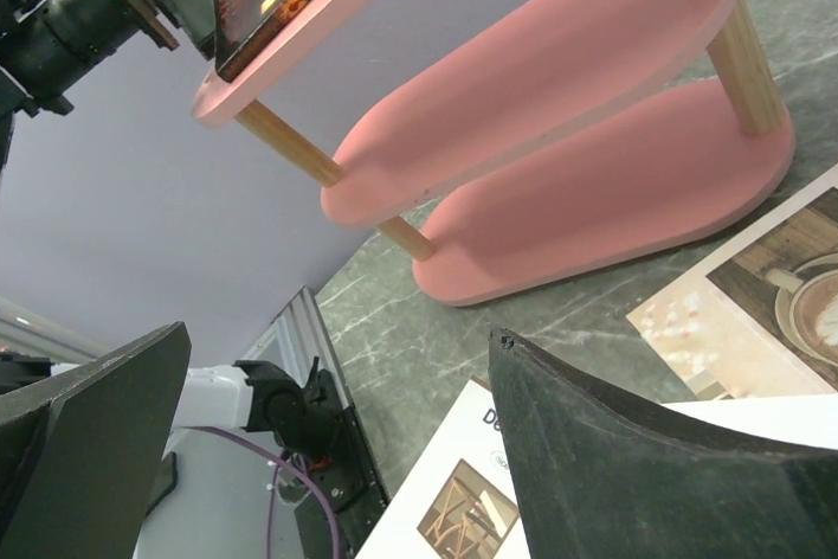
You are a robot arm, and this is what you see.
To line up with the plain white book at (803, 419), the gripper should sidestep right.
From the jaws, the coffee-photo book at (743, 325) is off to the right as seen in the photo.
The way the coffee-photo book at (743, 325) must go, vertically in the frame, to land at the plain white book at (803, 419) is down.
